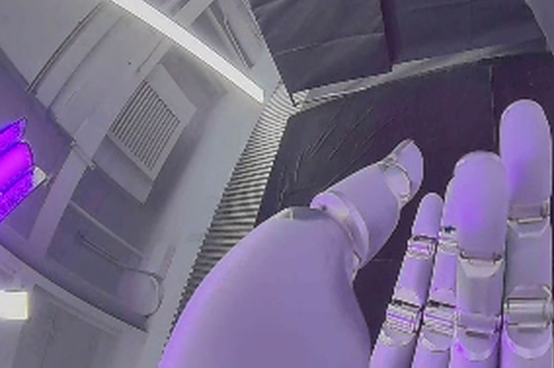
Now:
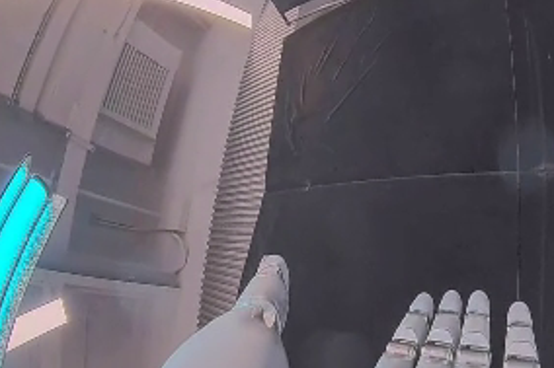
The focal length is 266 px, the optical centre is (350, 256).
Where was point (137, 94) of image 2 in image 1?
[146, 133]
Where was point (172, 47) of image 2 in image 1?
[187, 101]
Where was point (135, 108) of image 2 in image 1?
[141, 145]
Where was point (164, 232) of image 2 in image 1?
[144, 274]
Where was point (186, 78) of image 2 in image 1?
[194, 135]
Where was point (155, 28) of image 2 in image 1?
[174, 78]
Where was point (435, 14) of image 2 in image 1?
[427, 112]
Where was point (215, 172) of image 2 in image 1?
[203, 229]
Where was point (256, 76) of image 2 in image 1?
[257, 148]
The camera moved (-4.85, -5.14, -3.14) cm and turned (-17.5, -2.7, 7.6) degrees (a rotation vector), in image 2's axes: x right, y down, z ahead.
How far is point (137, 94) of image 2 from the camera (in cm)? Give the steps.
In image 1: (146, 133)
Lens distortion: too large to triangulate
Depth by eye ≈ 132.5 cm
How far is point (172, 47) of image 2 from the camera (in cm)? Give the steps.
In image 1: (187, 101)
Lens distortion: too large to triangulate
Depth by eye ≈ 151.2 cm
